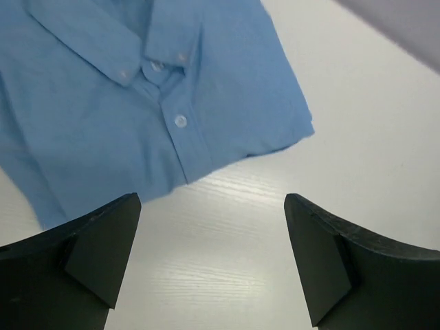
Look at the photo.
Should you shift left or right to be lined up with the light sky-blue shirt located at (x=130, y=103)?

The answer is left.

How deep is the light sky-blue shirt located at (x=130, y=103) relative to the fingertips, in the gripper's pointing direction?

I'd say 13.9 cm.

